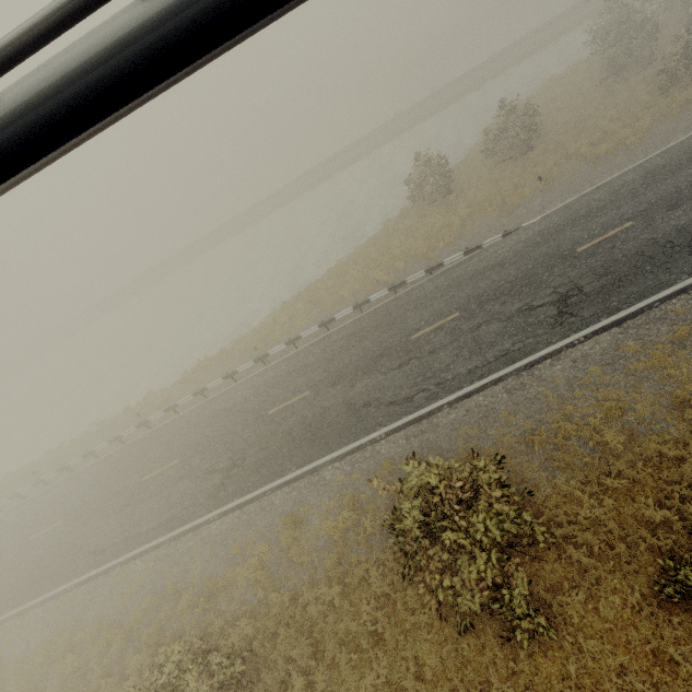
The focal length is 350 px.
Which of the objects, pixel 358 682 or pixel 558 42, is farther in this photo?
pixel 558 42

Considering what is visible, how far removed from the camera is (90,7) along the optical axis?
1292 millimetres

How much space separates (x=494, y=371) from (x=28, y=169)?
12383 mm

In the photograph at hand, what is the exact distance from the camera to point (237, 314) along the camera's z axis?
27403 mm

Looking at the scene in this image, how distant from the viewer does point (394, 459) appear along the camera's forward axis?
468 inches

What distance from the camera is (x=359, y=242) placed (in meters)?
25.5

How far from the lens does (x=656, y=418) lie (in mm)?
9099

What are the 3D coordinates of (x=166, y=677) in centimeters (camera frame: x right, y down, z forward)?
(-437, 807, 854)

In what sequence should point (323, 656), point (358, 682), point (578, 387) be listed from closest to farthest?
point (358, 682)
point (323, 656)
point (578, 387)

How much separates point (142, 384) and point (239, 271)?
535 inches

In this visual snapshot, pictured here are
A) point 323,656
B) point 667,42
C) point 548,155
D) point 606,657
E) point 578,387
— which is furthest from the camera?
point 667,42

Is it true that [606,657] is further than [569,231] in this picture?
No

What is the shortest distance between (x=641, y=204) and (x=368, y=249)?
13.4 meters

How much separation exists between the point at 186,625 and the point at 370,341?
1221cm

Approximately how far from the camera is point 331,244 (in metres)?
27.8

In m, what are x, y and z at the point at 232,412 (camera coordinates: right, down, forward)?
(-5.70, 3.34, 17.57)

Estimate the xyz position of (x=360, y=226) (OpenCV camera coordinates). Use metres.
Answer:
(1.12, -9.37, 27.49)

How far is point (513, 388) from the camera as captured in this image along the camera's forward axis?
38.0 ft

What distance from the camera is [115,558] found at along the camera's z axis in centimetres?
1471

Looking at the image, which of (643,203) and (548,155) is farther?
(548,155)
